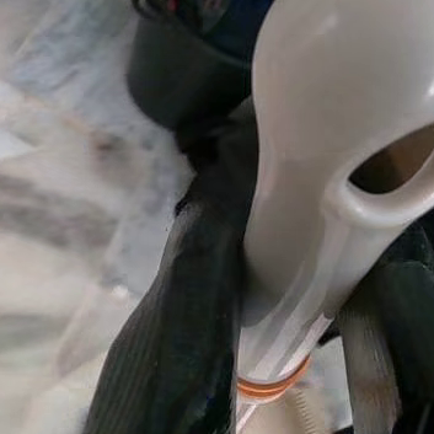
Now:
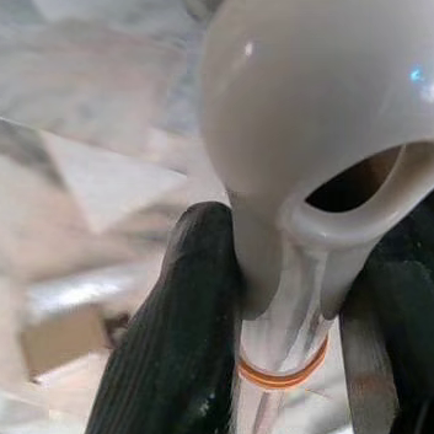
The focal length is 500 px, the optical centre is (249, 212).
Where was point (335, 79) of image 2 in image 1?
moved
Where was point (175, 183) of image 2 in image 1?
[16, 152]
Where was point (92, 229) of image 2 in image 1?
out of view
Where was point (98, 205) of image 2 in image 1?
out of view
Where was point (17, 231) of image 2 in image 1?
out of view
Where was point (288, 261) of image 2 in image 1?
moved
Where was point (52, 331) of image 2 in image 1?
out of view
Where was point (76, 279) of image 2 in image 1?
out of view
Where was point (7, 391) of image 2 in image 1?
out of view
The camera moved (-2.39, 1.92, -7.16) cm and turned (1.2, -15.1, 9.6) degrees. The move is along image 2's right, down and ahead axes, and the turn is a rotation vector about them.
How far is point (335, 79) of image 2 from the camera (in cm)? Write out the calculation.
In image 1: it moved, so can't triangulate
Depth ~ 6.0 cm
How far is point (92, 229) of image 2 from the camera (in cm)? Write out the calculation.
In image 1: out of view, so can't triangulate
Depth ~ 86.4 cm
